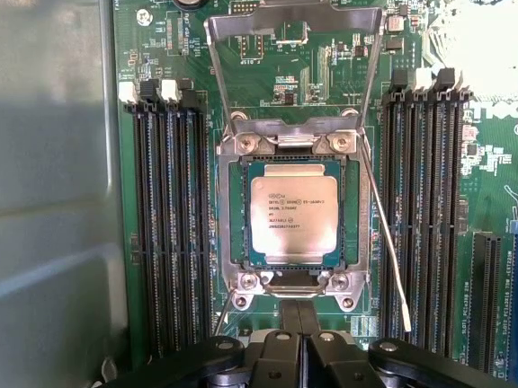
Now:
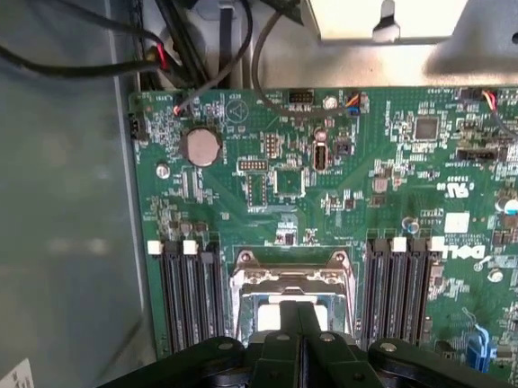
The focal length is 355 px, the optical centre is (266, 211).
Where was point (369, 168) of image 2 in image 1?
[381, 6]
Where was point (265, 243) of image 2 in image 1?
[261, 104]
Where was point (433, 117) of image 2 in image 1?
out of view
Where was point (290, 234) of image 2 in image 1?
[291, 91]
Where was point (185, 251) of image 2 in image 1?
[164, 95]
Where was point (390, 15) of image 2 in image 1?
out of view
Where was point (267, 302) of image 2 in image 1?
[263, 175]
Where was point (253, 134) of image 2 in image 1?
out of view
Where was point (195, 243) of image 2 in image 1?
[176, 85]
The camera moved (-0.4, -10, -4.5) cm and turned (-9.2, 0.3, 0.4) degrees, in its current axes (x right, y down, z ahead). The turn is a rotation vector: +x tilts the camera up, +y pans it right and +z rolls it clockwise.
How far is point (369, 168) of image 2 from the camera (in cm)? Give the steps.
Match in image 1: (381, 6)
Lens distortion: small
Corrected for the turn = (381, 6) rotated by (9.2, -0.3, -0.4) degrees = (391, -79)
Parallax in y = -79 − 168 = -247 px
Pixels from centre = -79 − 211 = -290 px
Depth = (focal length × move down − pixels from centre × move ahead) ÷ parallax = (355 × (-10) − (-290) × (-4.5)) ÷ (-247) = (-3550 − 1305) ÷ (-247) = -4855 ÷ (-247) = 19.7 cm
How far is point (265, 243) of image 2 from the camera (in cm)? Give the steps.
Match in image 1: (261, 104)
Lens distortion: small
Corrected for the turn = (261, 104) rotated by (9.2, -0.3, -0.4) degrees = (258, 38)
Parallax in y = 38 − 243 = -205 px
Pixels from centre = 38 − 211 = -173 px
Depth = (focal length × move down − pixels from centre × move ahead) ÷ parallax = (355 × (-10) − (-173) × (-4.5)) ÷ (-205) = (-3550 − 778.5) ÷ (-205) = -4328.5 ÷ (-205) = 21.1 cm
